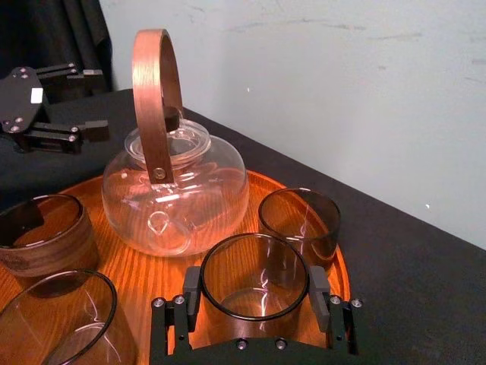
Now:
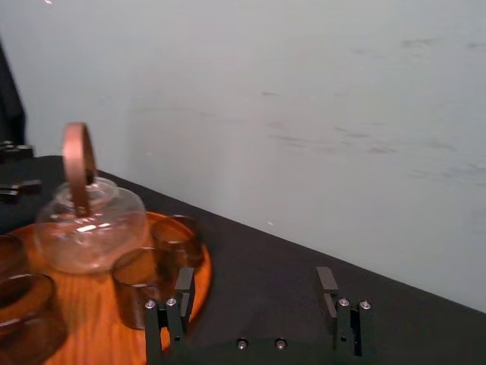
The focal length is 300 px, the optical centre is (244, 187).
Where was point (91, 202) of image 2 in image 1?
[173, 159]
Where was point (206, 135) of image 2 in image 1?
[338, 61]
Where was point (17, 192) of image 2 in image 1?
[76, 138]
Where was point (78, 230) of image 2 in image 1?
[156, 199]
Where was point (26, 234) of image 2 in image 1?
[101, 186]
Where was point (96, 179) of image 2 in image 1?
[182, 122]
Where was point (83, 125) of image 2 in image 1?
[161, 32]
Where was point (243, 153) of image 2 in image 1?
[403, 90]
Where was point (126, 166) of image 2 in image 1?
[216, 104]
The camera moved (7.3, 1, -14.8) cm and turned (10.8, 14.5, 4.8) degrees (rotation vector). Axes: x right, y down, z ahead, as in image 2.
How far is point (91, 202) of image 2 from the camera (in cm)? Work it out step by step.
In image 1: (173, 159)
Lens distortion: small
With the camera's turn undone = (173, 159) rotated by (-10.8, -14.5, -4.8) degrees = (85, 226)
Shift in y = 226 − 202 = 24 px
Pixels from centre = 226 − 187 = 39 px
Depth = (focal length × move down − pixels from centre × move ahead) / shift = (300 × 1 − 39 × (-14.8)) / 24 = (300 − (-577.2)) / 24 = 877.2 / 24 = 36.6 cm
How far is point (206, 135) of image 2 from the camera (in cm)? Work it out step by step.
In image 1: (338, 61)
Lens distortion: small
With the camera's turn undone = (338, 61) rotated by (-10.8, -14.5, -4.8) degrees = (249, 123)
Shift in x = 249 − 206 = 43 px
Pixels from centre = 249 − 244 = 5 px
Depth = (focal length × move right − pixels from centre × move ahead) / shift = (300 × 7.3 − 5 × (-14.8)) / 43 = (2190 − (-74)) / 43 = 2264 / 43 = 52.7 cm
